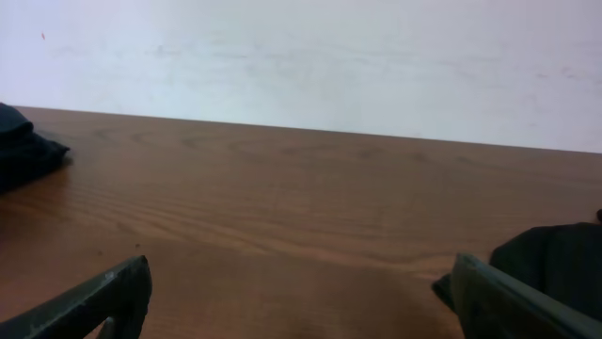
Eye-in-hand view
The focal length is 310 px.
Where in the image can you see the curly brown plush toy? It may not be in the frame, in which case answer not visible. not visible
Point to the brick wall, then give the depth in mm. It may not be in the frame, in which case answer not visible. not visible
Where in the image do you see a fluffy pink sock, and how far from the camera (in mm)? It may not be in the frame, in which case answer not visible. not visible
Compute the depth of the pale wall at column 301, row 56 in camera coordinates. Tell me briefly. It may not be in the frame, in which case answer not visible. Somewhere near 545 millimeters.
